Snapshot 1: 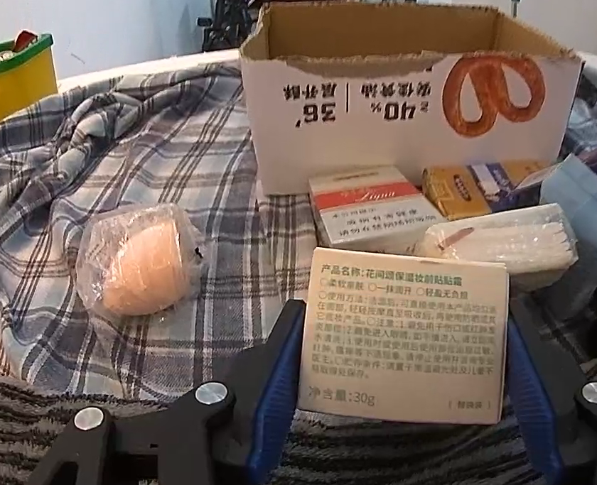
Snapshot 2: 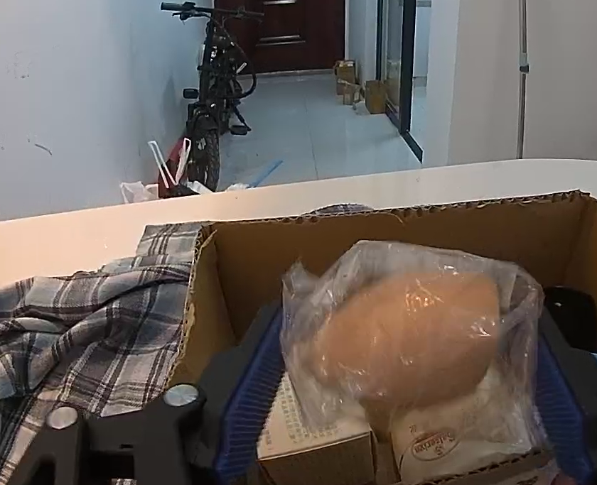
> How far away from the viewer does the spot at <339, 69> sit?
Approximately 313.3 centimeters
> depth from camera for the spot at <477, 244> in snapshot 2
Approximately 20.5 centimeters
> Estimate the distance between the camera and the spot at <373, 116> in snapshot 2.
Approximately 276.9 centimeters
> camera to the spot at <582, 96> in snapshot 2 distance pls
Approximately 135.6 centimeters
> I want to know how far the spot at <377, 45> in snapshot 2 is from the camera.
Approximately 283.5 centimeters
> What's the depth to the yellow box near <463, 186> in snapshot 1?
Approximately 24.4 centimeters
